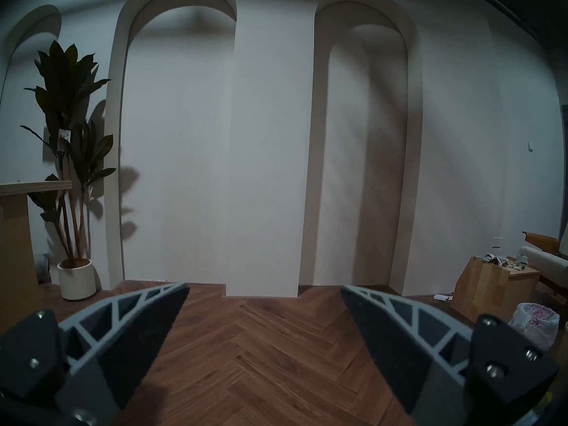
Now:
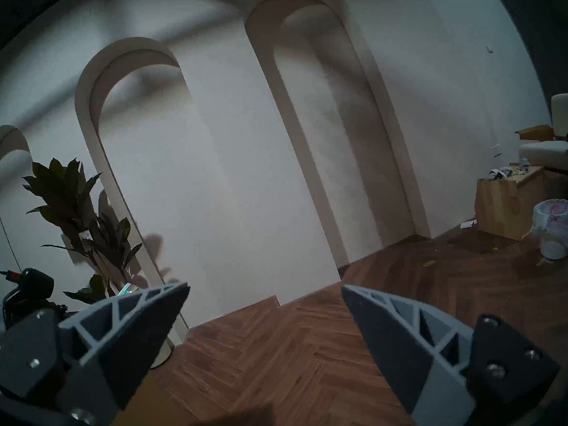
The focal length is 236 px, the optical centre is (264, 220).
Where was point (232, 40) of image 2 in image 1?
[298, 19]
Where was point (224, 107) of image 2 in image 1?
[260, 73]
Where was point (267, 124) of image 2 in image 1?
[294, 110]
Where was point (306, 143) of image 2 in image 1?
[322, 149]
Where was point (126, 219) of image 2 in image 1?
[111, 137]
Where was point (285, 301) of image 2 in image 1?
[231, 294]
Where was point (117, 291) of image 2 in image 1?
[69, 205]
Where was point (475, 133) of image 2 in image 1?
[485, 215]
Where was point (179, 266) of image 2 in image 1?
[143, 211]
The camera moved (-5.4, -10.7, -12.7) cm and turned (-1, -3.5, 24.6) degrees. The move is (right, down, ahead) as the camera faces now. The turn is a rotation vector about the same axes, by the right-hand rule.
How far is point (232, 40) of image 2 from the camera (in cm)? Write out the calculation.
In image 1: (298, 19)
Lens distortion: too large to triangulate
Estimated depth ≈ 144.0 cm
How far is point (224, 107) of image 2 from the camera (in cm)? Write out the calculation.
In image 1: (260, 73)
Lens distortion: too large to triangulate
Estimated depth ≈ 150.2 cm
